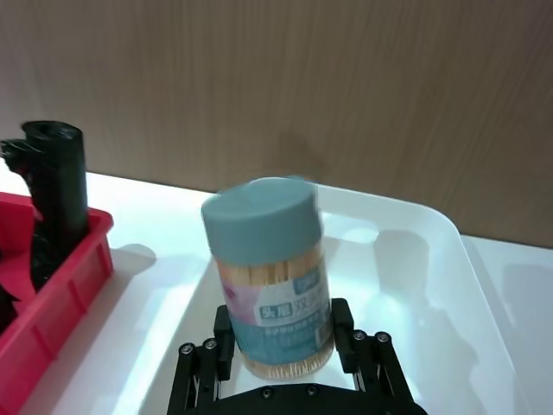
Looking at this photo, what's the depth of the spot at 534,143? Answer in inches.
15.5

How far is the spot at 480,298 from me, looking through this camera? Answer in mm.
247

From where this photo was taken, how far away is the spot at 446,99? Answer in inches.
15.0

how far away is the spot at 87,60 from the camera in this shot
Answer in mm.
414

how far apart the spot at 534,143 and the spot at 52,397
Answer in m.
0.544

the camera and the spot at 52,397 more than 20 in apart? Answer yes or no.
No

